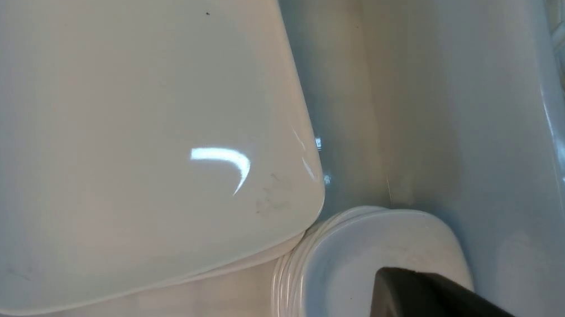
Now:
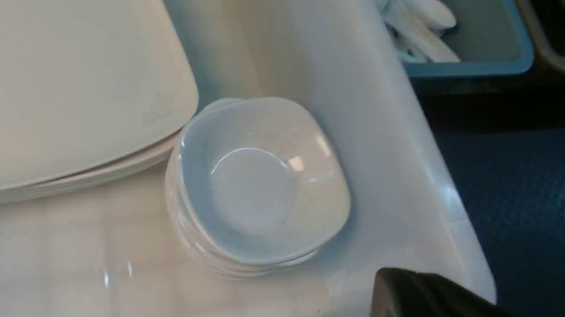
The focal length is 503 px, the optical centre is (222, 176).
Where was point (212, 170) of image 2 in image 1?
[330, 287]
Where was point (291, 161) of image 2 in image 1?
hidden
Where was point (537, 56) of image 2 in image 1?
out of view
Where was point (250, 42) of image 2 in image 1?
[375, 87]
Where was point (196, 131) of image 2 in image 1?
[323, 252]
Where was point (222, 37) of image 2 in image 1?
[343, 78]
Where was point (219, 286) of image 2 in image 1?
out of view
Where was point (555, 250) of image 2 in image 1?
out of view
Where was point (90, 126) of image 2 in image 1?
[194, 209]
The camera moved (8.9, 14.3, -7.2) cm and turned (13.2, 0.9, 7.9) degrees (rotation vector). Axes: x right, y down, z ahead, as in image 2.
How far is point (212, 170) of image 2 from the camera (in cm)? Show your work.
Match in image 1: (330, 287)
Lens distortion: small
Corrected for the turn = (330, 287) rotated by (-13.2, -0.9, -7.9) degrees = (354, 399)
Shift in y = 399 - 170 = 229 px
Pixels from centre = 399 - 176 = 223 px
Depth = (focal length × move down - pixels from centre × move ahead) / shift = (503 × 14.3 - 223 × (-7.2)) / 229 = (7192.9 - (-1605.6)) / 229 = 8798.5 / 229 = 38.4 cm
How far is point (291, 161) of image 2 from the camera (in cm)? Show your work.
Match in image 1: hidden, so can't triangulate
Depth by eye ≈ 40.3 cm
